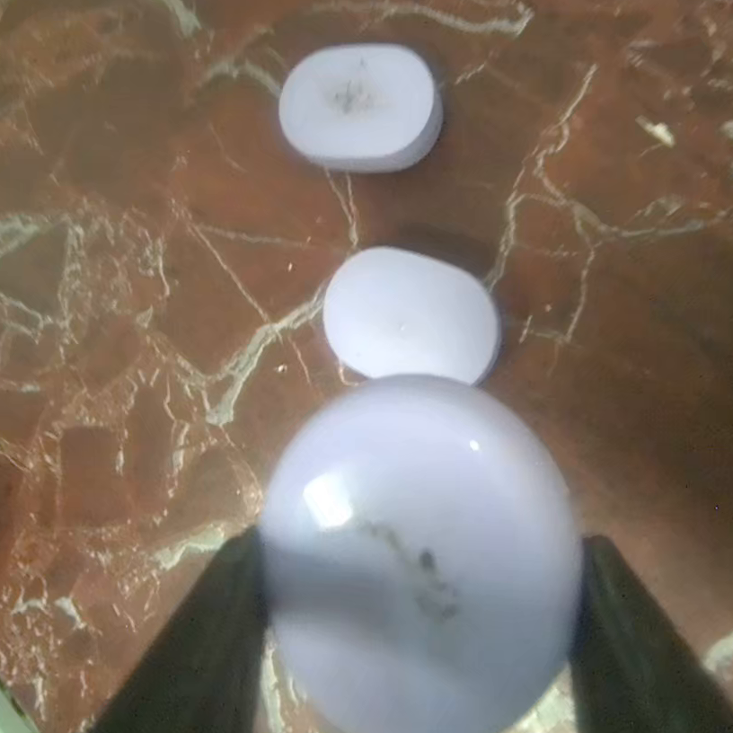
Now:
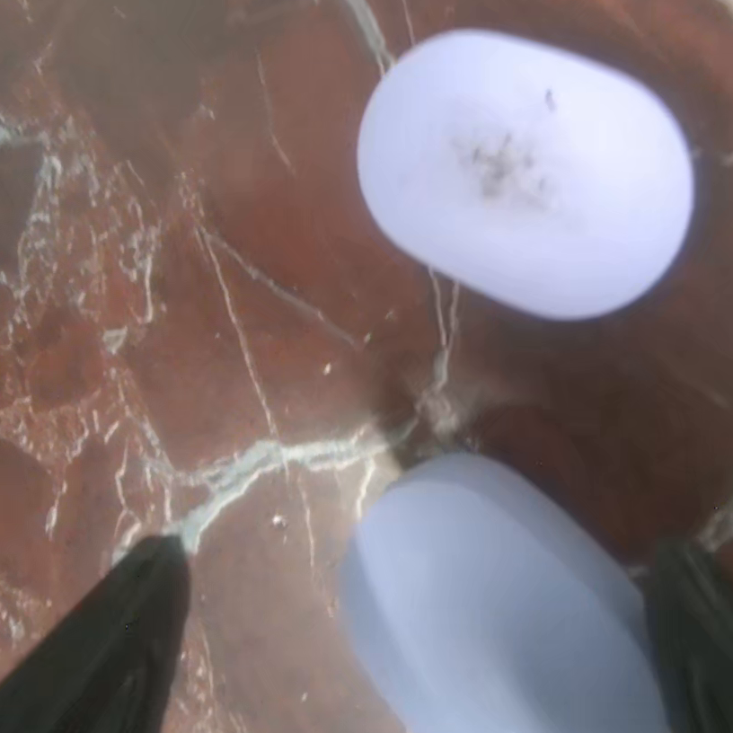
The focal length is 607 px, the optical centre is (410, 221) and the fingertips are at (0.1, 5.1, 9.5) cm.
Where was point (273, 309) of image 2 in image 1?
[249, 250]
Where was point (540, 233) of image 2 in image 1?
[374, 117]
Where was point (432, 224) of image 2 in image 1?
[325, 134]
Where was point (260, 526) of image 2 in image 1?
[270, 379]
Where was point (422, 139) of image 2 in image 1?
[310, 99]
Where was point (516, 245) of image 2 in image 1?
[365, 127]
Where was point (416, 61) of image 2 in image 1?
[297, 72]
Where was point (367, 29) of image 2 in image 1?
[267, 83]
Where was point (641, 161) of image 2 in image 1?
[409, 75]
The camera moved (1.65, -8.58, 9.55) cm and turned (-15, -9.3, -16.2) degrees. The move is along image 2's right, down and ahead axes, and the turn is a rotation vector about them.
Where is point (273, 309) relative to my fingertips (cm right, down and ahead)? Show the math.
In image 1: (249, 250)
Lens distortion: small
With the camera's turn undone = (249, 250) rotated by (15, 9.3, 16.2) degrees = (368, 59)
Disparity in y = 59 − 309 = -250 px
Pixels from centre = 59 − 221 = -162 px
Depth = (focal length × move down − pixels from centre × move ahead) / disparity = (607 × (-8.58) − (-162) × 9.55) / (-250) = (-5208.06 − (-1547.1)) / (-250) = -3660.96 / (-250) = 14.6 cm
Right of the camera = (x − centre x) × depth / focal length = (273 − 410) × 14.6 / 607 = -3.3 cm
Down from the camera = (y − centre y) × depth / focal length = (309 − 221) × 14.6 / 607 = 2.1 cm
Offset = (right, down, depth) − fingertips = (-3.3, 2.1, 14.6) − (0.1, 5.1, 9.5) = (-3.4, -3.0, 5.1) cm
Between the fingers? no
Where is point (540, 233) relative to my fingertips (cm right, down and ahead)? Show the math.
In image 1: (374, 117)
Lens distortion: small
With the camera's turn undone = (374, 117) rotated by (15, 9.3, 16.2) degrees = (531, -50)
Disparity in y = -50 − 233 = -283 px
Pixels from centre = -50 − 221 = -271 px
Depth = (focal length × move down − pixels from centre × move ahead) / disparity = (607 × (-8.58) − (-271) × 9.55) / (-283) = (-5208.06 − (-2588.05)) / (-283) = -2620.01 / (-283) = 9.3 cm
Right of the camera = (x − centre x) × depth / focal length = (540 − 410) × 9.3 / 607 = 2.0 cm
Down from the camera = (y − centre y) × depth / focal length = (233 − 221) × 9.3 / 607 = 0.2 cm
Offset = (right, down, depth) − fingertips = (2.0, 0.2, 9.3) − (0.1, 5.1, 9.5) = (1.9, -4.9, -0.2) cm
Between the fingers? no
